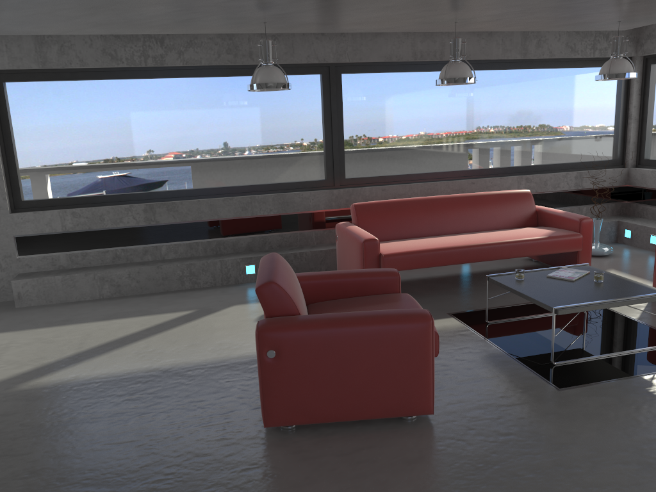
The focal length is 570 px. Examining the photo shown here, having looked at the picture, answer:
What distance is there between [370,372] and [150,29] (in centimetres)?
361

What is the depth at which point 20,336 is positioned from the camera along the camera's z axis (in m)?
5.18

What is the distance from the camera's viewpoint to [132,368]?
4357 mm

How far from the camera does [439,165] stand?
741 centimetres

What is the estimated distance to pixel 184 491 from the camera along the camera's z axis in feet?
9.36

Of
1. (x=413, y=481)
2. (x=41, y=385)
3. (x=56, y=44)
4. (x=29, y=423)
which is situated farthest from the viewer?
(x=56, y=44)

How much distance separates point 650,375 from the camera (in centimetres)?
387

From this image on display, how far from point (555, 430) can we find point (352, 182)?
4.39m

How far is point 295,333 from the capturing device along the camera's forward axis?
3.22 metres

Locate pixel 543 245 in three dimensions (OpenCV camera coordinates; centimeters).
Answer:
(223, -1, 588)

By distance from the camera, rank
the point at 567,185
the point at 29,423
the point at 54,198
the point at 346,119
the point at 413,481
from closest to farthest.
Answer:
the point at 413,481 < the point at 29,423 < the point at 54,198 < the point at 346,119 < the point at 567,185

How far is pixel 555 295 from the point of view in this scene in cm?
431

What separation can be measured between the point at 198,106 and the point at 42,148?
1750mm

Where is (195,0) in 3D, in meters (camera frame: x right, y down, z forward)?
(-0.92, -1.70, 3.94)

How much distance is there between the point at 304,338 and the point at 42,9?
2.97 meters

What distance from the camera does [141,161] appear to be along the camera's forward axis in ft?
21.3

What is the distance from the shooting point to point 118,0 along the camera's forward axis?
3.83 m

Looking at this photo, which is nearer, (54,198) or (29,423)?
(29,423)

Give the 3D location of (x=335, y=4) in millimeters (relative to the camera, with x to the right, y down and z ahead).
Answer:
(56, -1818, 4282)

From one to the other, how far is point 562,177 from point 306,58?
382 centimetres

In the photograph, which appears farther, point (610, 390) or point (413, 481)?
point (610, 390)

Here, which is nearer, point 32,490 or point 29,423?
point 32,490

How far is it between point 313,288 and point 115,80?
3.72 metres
